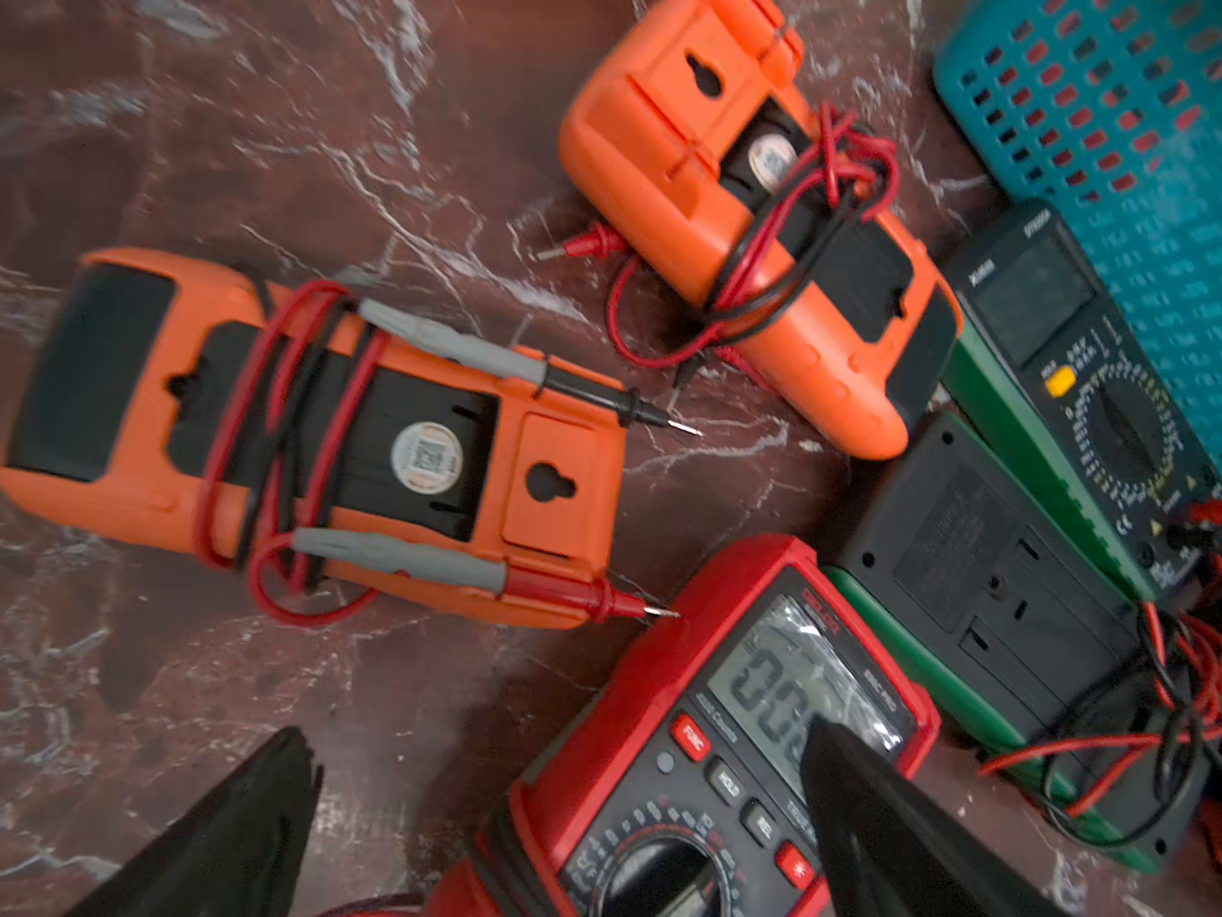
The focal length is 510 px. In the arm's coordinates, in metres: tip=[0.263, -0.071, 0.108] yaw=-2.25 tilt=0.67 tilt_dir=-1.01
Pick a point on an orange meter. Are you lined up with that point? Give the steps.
Orange meter: at (311, 445)
Spot straight below the gripper: (495, 645)
Error right in the picture: about -0.057 m
Error up in the picture: about 0.061 m
Picture right, in the arm's axes = (cos(yaw), sin(yaw)) = (cos(-2.25), sin(-2.25)) = (-0.628, -0.778)
Picture up, in the arm's axes = (-sin(yaw), cos(yaw)) = (0.778, -0.628)
Move = error right * picture right + error up * picture up = -0.057 * (-0.628, -0.778) + 0.061 * (0.778, -0.628) = (0.083, 0.006) m
New position = tip + move = (0.263, -0.071) + (0.083, 0.006) = (0.346, -0.065) m
Distance to move = sqrt(0.083^2 + 0.006^2) = 0.083 m
Lined up (within 0.02 m)? 0.083 >= 0.02, so no
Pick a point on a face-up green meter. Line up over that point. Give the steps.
Face-up green meter: at (1083, 380)
Spot straight below the gripper: (495, 645)
Error right in the picture: about 0.254 m
Error up in the picture: about 0.100 m
Picture right, in the arm's axes = (cos(yaw), sin(yaw)) = (cos(-2.25), sin(-2.25)) = (-0.628, -0.778)
Picture up, in the arm's axes = (-sin(yaw), cos(yaw)) = (0.778, -0.628)
Move = error right * picture right + error up * picture up = 0.254 * (-0.628, -0.778) + 0.100 * (0.778, -0.628) = (-0.082, -0.260) m
New position = tip + move = (0.263, -0.071) + (-0.082, -0.260) = (0.181, -0.331) m
Distance to move = sqrt((-0.082)^2 + (-0.260)^2) = 0.273 m
Lined up already (within 0.02 m)? 0.273 >= 0.02, so no
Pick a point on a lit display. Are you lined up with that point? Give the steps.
Lit display: at (765, 684)
Spot straight below the gripper: (495, 645)
Error right in the picture: about 0.076 m
Error up in the picture: about -0.005 m
Picture right, in the arm's axes = (cos(yaw), sin(yaw)) = (cos(-2.25), sin(-2.25)) = (-0.628, -0.778)
Picture up, in the arm's axes = (-sin(yaw), cos(yaw)) = (0.778, -0.628)
Move = error right * picture right + error up * picture up = 0.076 * (-0.628, -0.778) + (-0.005) * (0.778, -0.628) = (-0.052, -0.056) m
New position = tip + move = (0.263, -0.071) + (-0.052, -0.056) = (0.211, -0.127) m
Distance to move = sqrt((-0.052)^2 + (-0.056)^2) = 0.076 m
Lined up (within 0.02 m)? 0.076 >= 0.02, so no
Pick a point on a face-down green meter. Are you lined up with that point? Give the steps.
Face-down green meter: at (977, 571)
Spot straight below the gripper: (495, 645)
Error right in the picture: about 0.182 m
Error up in the picture: about 0.024 m
Picture right, in the arm's axes = (cos(yaw), sin(yaw)) = (cos(-2.25), sin(-2.25)) = (-0.628, -0.778)
Picture up, in the arm's axes = (-sin(yaw), cos(yaw)) = (0.778, -0.628)
Move = error right * picture right + error up * picture up = 0.182 * (-0.628, -0.778) + 0.024 * (0.778, -0.628) = (-0.096, -0.157) m
New position = tip + move = (0.263, -0.071) + (-0.096, -0.157) = (0.167, -0.228) m
Distance to move = sqrt((-0.096)^2 + (-0.157)^2) = 0.184 m
Lined up (within 0.02 m)? 0.184 >= 0.02, so no
